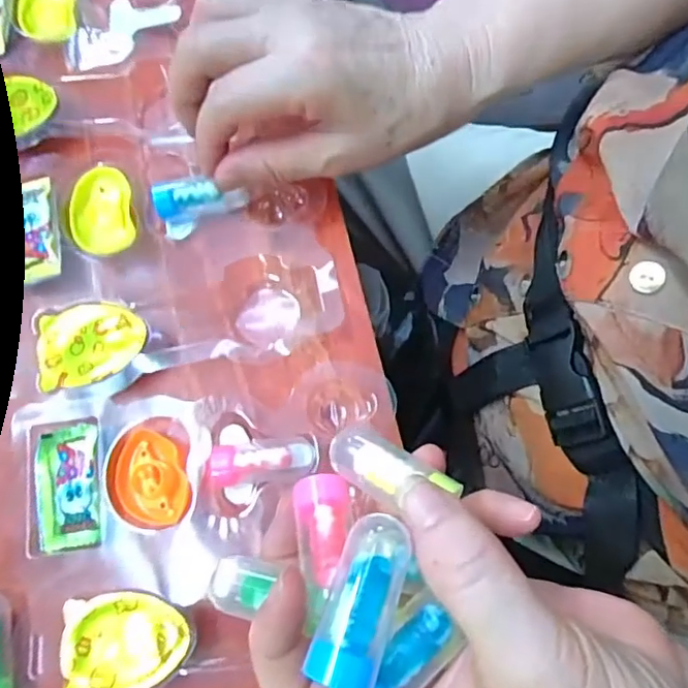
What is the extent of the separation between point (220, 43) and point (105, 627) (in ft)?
0.828

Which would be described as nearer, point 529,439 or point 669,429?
point 669,429

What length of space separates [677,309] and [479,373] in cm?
13.2

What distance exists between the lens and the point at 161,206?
0.988 feet

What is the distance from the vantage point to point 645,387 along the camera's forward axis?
0.220 metres

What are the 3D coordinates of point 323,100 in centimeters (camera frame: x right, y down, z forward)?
(-0.9, -10.4, 25.1)

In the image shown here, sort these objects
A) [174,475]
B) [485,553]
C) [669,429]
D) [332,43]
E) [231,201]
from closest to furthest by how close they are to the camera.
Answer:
1. [485,553]
2. [669,429]
3. [332,43]
4. [174,475]
5. [231,201]

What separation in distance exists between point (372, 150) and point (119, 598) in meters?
0.227

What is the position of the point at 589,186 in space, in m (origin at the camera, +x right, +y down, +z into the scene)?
(0.114, -0.073, 0.272)

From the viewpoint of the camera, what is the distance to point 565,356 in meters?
0.283

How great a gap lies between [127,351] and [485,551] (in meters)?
0.190

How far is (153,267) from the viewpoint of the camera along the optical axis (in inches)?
12.24

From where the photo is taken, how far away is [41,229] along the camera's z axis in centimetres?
29.9

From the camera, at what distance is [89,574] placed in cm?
25.6

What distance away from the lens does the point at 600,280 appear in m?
0.235

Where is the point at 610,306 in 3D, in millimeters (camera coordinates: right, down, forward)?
(105, -15, 231)

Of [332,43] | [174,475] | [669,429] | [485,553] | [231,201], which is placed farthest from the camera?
[231,201]

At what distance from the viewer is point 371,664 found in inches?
5.91

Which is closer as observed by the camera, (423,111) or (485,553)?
(485,553)

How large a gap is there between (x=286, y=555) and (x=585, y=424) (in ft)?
0.518

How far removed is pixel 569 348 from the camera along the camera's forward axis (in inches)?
11.12

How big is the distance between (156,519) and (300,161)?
176mm
